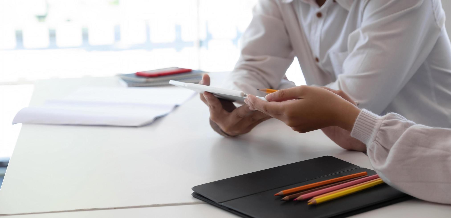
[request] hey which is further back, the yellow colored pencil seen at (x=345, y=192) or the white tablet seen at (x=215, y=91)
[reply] the white tablet
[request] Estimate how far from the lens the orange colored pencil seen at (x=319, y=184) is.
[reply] ~975 mm
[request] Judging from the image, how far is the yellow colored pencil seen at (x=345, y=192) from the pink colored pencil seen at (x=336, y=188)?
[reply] ~15 mm
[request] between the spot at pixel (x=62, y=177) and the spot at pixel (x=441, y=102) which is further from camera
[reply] the spot at pixel (x=441, y=102)
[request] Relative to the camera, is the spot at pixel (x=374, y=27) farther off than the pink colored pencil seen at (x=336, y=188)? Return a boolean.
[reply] true
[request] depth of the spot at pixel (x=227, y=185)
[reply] ~1015 mm
